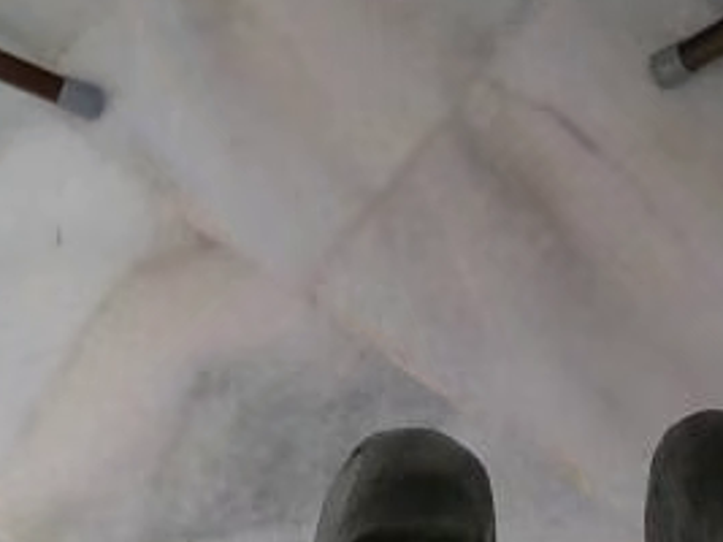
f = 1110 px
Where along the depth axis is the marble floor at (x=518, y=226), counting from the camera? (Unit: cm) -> 75.3
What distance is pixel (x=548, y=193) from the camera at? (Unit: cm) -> 75.7
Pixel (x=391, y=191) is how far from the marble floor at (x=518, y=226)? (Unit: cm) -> 9.4
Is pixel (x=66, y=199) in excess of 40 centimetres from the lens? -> Yes
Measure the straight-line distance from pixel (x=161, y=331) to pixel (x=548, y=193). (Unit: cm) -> 28.2
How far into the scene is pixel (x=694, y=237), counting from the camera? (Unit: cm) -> 72.2
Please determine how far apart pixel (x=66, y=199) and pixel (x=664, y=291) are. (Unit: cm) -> 43.4
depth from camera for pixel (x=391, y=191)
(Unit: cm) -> 78.5
